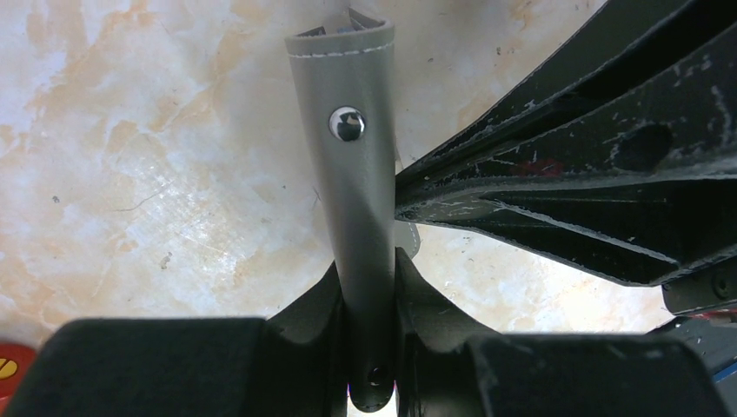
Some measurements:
distance camera to the spot at pixel (702, 218): 0.08 m
distance camera to the spot at pixel (223, 80): 0.14 m
distance camera to the spot at pixel (218, 139): 0.14 m
distance camera to the spot at pixel (116, 232): 0.15 m
